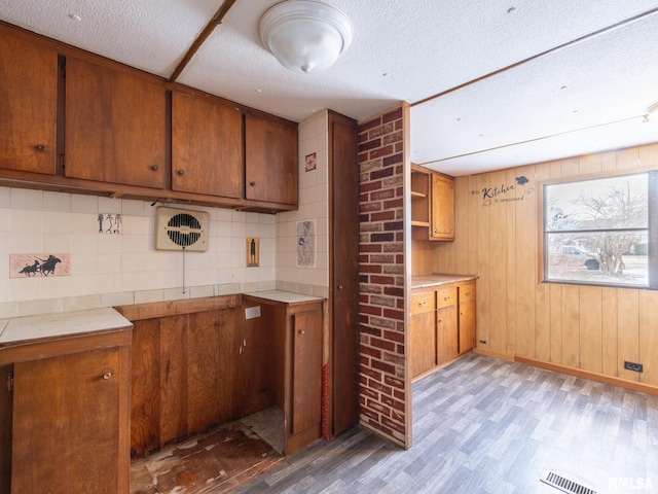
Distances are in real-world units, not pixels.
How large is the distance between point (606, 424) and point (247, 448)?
2.66 meters

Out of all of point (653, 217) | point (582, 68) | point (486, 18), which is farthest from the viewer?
point (653, 217)

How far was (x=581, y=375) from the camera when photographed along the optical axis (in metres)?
3.10

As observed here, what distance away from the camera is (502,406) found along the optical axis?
2555 mm

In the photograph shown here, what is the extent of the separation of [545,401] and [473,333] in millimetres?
1262

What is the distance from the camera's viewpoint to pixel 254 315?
8.00ft

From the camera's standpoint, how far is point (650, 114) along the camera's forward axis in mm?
2189

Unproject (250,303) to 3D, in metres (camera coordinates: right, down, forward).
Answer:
(-0.62, 0.44, 2.36)

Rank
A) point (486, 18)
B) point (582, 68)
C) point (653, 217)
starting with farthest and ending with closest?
point (653, 217)
point (582, 68)
point (486, 18)

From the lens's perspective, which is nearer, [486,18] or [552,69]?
[486,18]

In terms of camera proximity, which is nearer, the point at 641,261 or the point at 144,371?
the point at 144,371

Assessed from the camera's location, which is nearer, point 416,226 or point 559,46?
point 559,46

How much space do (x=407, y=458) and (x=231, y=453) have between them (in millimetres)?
1138

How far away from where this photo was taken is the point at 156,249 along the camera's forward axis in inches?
77.5

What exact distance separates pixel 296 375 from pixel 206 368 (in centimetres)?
71

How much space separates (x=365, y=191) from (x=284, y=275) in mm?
944

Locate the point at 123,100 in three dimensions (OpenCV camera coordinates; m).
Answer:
(-1.11, -0.79, 1.62)

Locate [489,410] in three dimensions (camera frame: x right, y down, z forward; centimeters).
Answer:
(134, 136, 249)

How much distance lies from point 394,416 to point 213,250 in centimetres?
175

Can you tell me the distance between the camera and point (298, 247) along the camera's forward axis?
2.34 metres

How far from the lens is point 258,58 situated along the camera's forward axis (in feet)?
5.10

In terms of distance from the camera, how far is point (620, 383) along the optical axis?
2.90 meters

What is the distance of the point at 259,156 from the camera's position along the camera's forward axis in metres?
2.15
